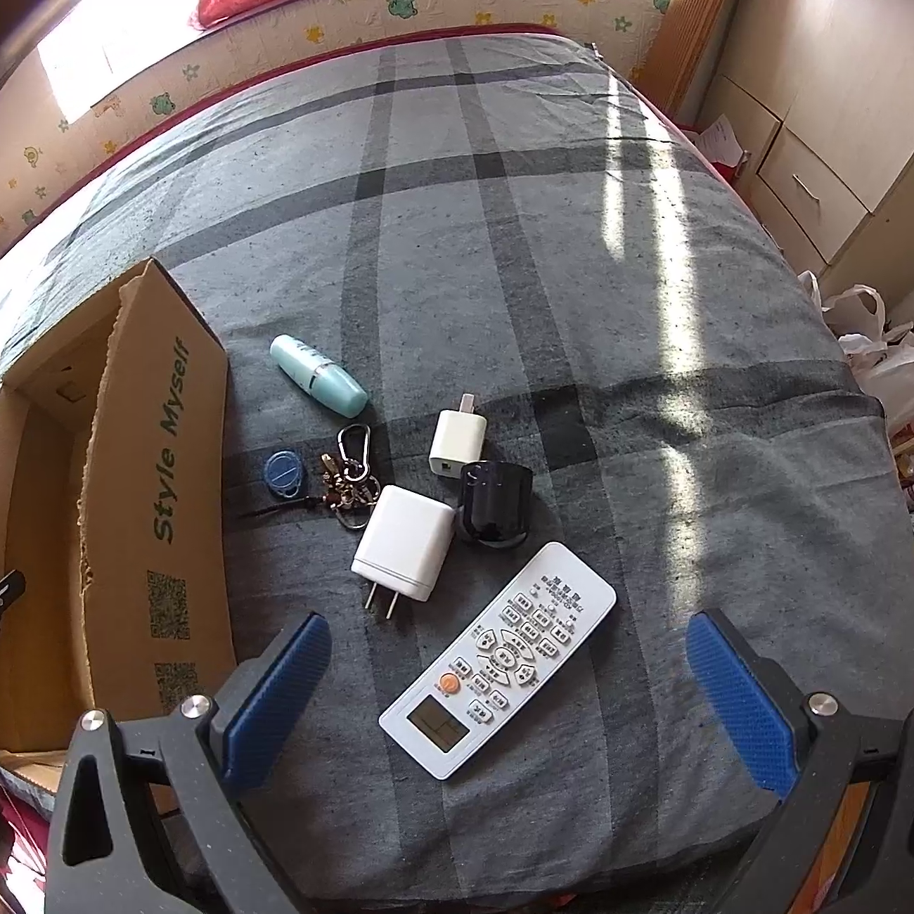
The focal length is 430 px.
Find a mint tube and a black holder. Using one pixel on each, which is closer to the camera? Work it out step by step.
Mint tube: pixel (318, 375), depth ≈ 24.2 cm
Black holder: pixel (493, 502), depth ≈ 20.9 cm
Compare the depths: 20.9 < 24.2
Closer: black holder
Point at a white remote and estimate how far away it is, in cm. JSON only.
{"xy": [499, 657], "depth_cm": 19.8}
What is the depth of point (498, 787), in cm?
18.6
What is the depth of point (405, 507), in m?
0.215
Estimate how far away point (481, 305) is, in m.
0.277
